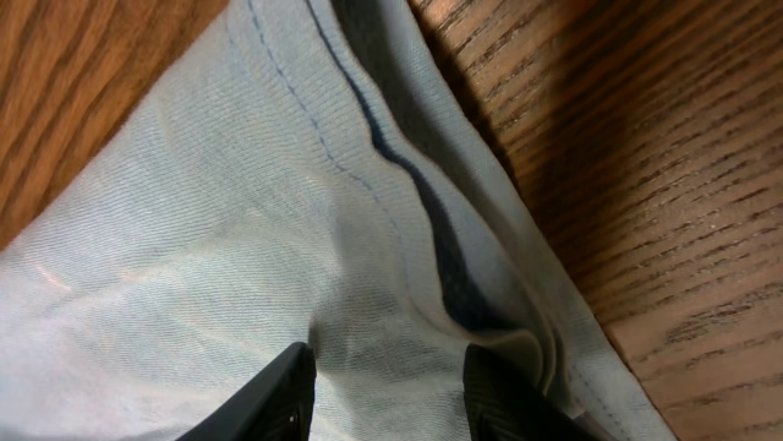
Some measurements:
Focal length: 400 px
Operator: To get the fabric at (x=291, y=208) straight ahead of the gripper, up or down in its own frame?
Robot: up
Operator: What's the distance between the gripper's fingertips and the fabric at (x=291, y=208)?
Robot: 1.7 inches
